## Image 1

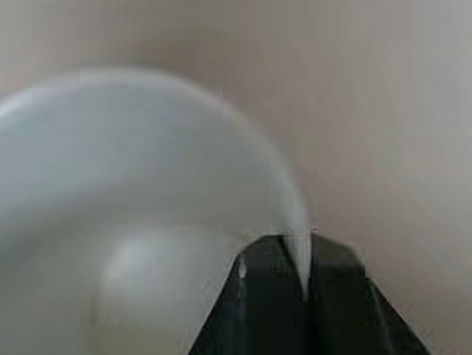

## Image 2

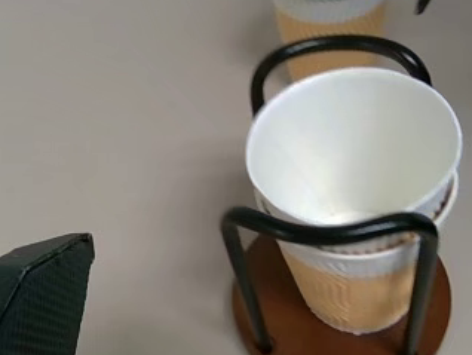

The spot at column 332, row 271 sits 0.211 m from the camera.
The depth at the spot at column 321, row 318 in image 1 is 0.068 m.
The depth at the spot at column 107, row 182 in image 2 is 0.354 m.
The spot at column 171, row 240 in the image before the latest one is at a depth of 0.133 m.
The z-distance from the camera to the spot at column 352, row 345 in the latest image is 0.262 m.
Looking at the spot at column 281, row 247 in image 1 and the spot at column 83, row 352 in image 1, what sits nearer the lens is the spot at column 281, row 247 in image 1.
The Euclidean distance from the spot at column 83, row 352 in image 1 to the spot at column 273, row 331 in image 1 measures 0.078 m.
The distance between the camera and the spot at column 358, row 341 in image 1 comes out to 0.064 m.
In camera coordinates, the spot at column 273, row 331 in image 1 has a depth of 0.066 m.
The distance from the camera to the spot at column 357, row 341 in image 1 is 0.064 m.
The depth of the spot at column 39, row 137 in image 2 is 0.386 m.
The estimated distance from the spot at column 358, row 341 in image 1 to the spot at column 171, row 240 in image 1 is 0.074 m.
